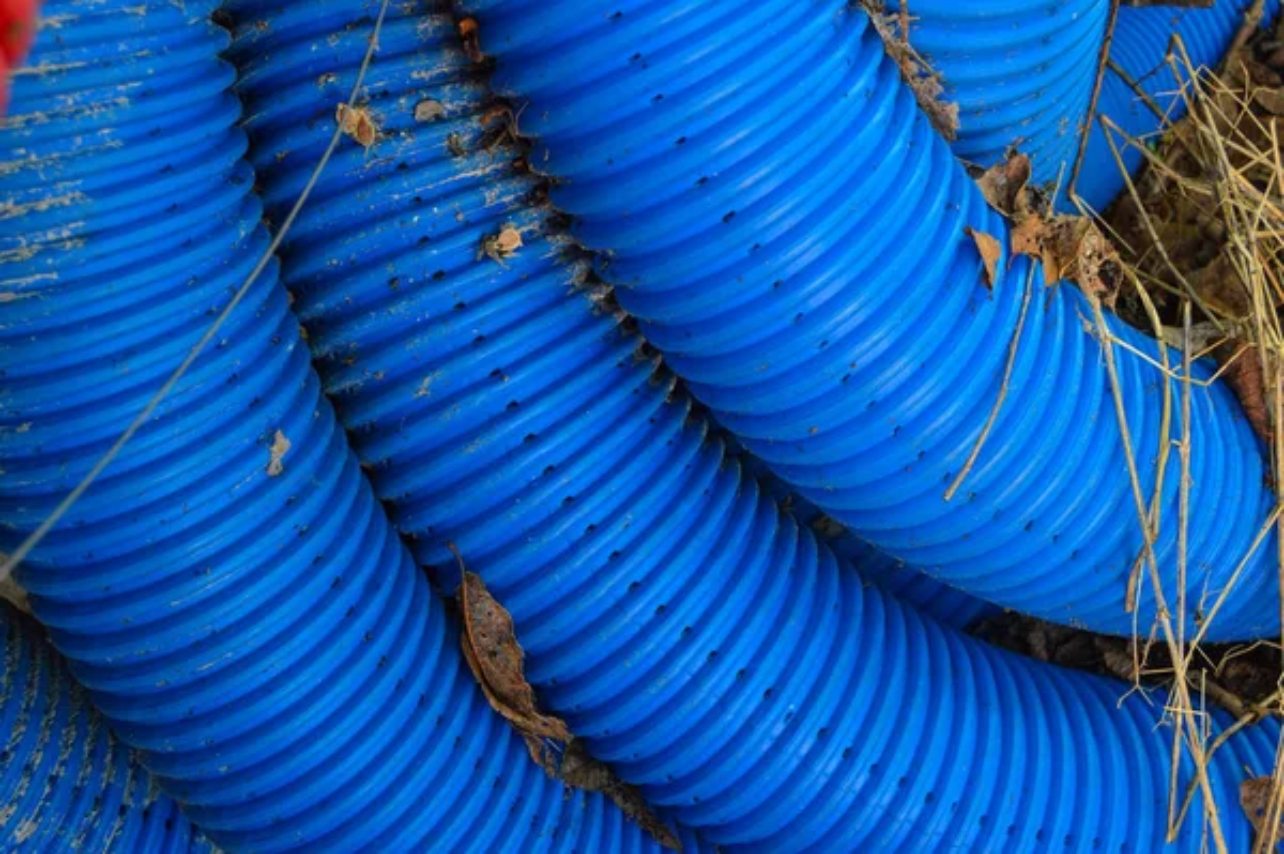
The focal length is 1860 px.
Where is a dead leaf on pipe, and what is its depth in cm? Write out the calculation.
Pixel: (1051, 232)
Edge pixels: (987, 170), (1116, 294)
Apparent span = √((1116 − 987)² + (294 − 170)²) = 179 px
Real span ≈ 6.0 cm
Depth = focal length × real span ÷ apparent span = 1860 × 6.0 ÷ 179 = 62.3 cm
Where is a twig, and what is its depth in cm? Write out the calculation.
Pixel: (1002, 388)
Edge pixels: (951, 499), (1034, 264)
Apparent span = √((1034 − 951)² + (499 − 264)²) = 249 px
Real span ≈ 8.0 cm
Depth = focal length × real span ÷ apparent span = 1860 × 8.0 ÷ 249 = 59.8 cm
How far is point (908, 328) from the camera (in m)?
0.575
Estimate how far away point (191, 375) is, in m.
0.539
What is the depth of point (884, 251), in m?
0.570
